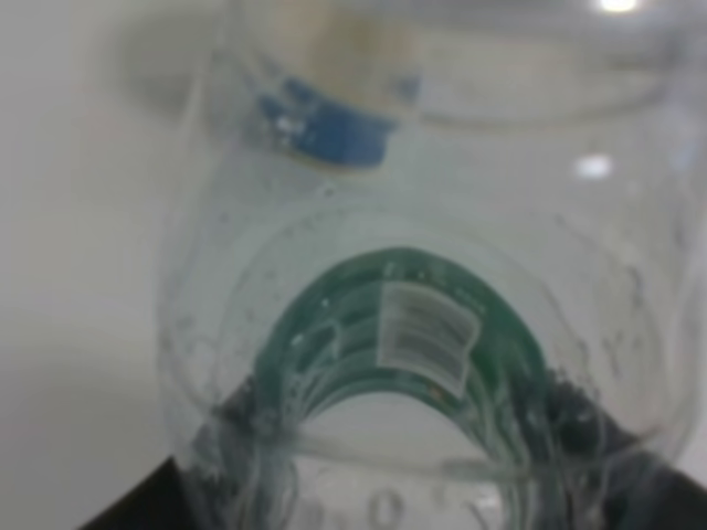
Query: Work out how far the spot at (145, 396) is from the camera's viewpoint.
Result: Approximately 18.5 centimetres
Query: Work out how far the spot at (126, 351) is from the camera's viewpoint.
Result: Approximately 19.3 centimetres
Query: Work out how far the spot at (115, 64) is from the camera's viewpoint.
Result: Approximately 26.5 centimetres
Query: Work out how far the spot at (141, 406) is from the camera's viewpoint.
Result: Approximately 18.3 centimetres
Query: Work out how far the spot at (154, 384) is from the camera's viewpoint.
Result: Approximately 18.8 centimetres
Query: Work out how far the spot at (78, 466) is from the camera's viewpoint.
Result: Approximately 17.2 centimetres
